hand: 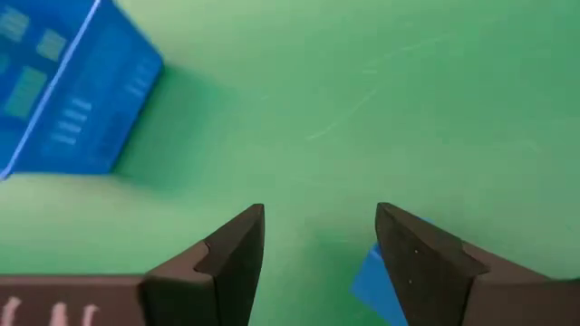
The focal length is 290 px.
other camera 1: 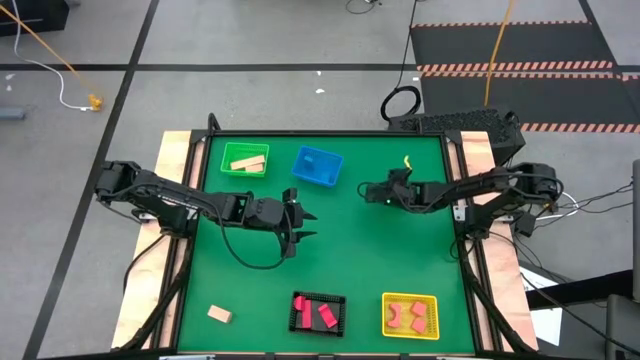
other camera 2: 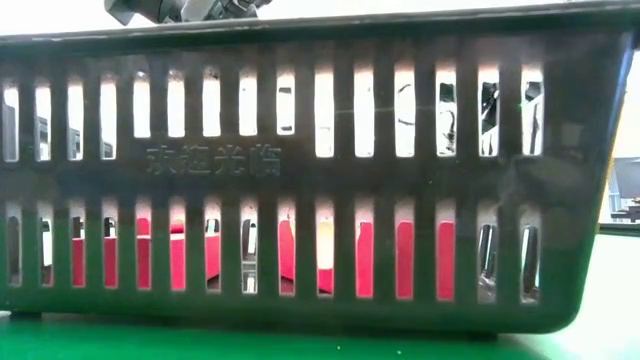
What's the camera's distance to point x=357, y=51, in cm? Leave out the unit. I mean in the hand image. 14.6
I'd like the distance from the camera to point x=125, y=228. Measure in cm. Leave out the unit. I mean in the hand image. 17.9
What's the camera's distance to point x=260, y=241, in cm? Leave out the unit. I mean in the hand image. 9.3
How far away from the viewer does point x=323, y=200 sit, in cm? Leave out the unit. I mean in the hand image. 13.4
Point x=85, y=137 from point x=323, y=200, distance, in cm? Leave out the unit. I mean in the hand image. 14.0
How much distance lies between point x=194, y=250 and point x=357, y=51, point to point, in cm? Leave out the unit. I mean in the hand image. 12.3
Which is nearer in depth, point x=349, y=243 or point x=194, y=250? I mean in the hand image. point x=194, y=250
